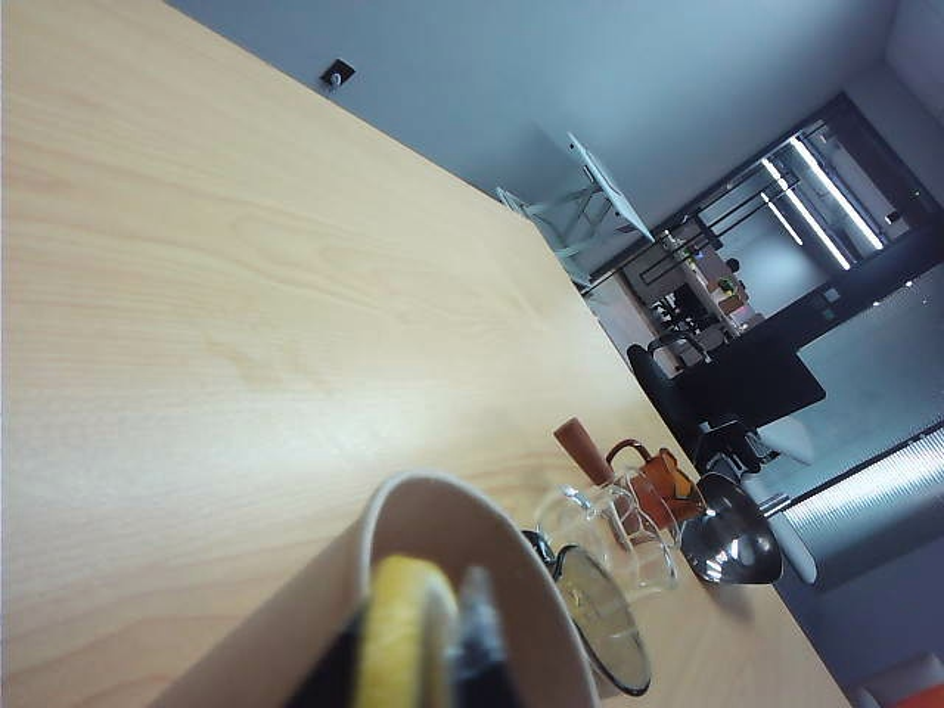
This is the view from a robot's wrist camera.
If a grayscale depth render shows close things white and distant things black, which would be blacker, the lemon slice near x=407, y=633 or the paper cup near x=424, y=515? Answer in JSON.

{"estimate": "the paper cup"}

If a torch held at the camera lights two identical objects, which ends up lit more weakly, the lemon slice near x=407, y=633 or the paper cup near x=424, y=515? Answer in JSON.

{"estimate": "the paper cup"}

